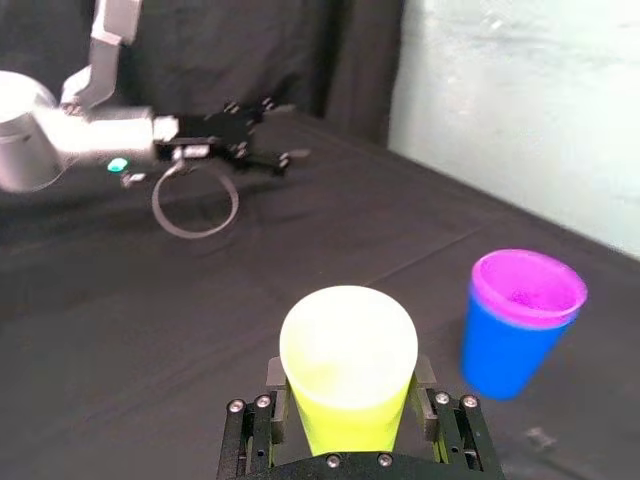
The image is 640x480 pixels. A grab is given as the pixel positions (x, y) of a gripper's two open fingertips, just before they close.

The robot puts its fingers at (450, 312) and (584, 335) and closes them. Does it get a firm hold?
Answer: Yes

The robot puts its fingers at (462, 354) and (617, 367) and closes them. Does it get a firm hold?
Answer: No

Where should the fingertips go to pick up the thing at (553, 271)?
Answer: [[452, 289], [585, 338]]

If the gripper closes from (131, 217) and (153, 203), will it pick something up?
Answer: No

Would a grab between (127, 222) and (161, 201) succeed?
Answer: No

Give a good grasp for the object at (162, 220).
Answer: [[154, 228], [175, 213]]

